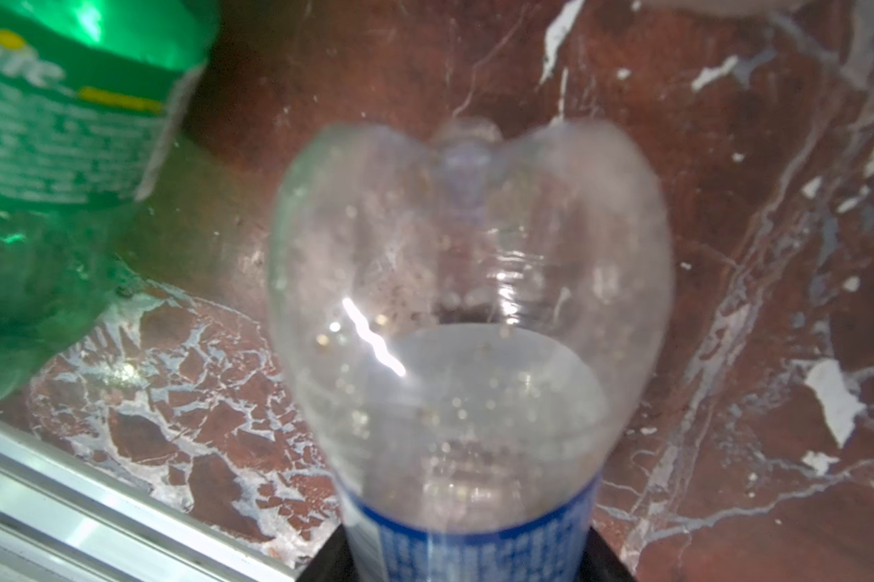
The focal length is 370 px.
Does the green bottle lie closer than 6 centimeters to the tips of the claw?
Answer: no
